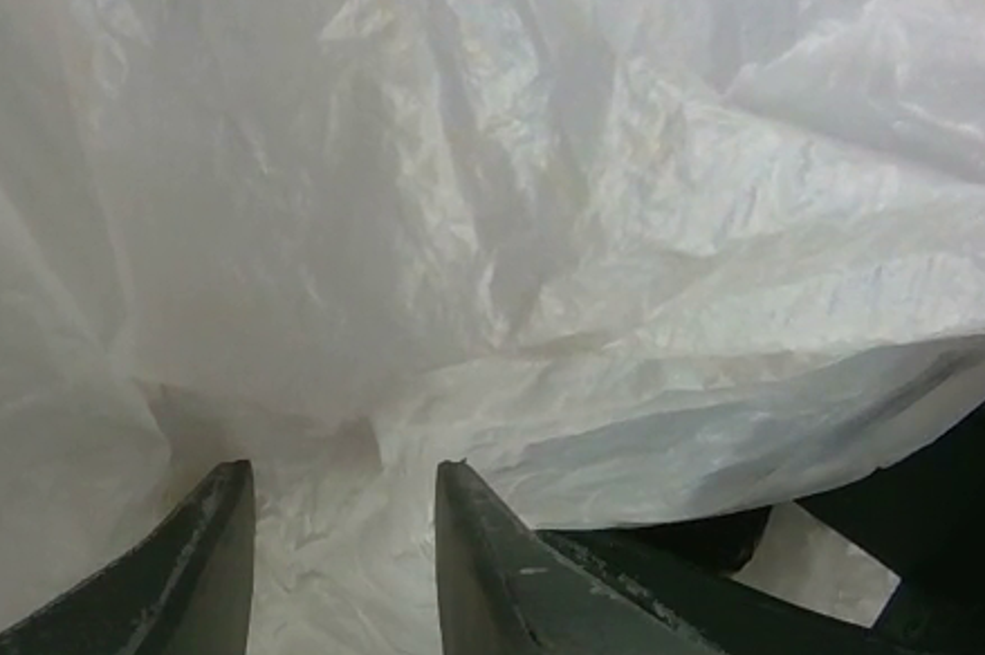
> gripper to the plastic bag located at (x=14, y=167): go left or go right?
left
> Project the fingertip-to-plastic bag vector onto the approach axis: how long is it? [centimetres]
5.0
